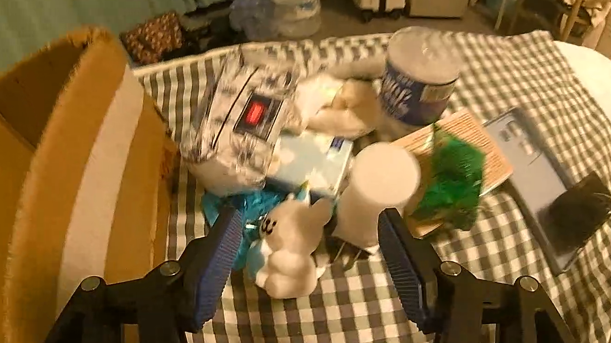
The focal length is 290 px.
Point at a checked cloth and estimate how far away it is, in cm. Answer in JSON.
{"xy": [341, 342], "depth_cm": 15.5}
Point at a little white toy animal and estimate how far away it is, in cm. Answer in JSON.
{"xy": [289, 251], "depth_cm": 15.7}
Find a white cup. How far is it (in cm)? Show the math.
Pixel: (377, 188)
Endpoints: (347, 183), (403, 208)
Size in the image = √((403 - 347)² + (208 - 183)²) = 61 px
Actual size ≈ 2.8 cm
Depth = focal length × actual size / size in the image = 290 × 2.8 / 61 = 13.3 cm
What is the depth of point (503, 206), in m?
0.194
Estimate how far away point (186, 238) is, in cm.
20.7
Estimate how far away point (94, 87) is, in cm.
13.0
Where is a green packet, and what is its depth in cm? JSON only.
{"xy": [451, 188], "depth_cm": 15.1}
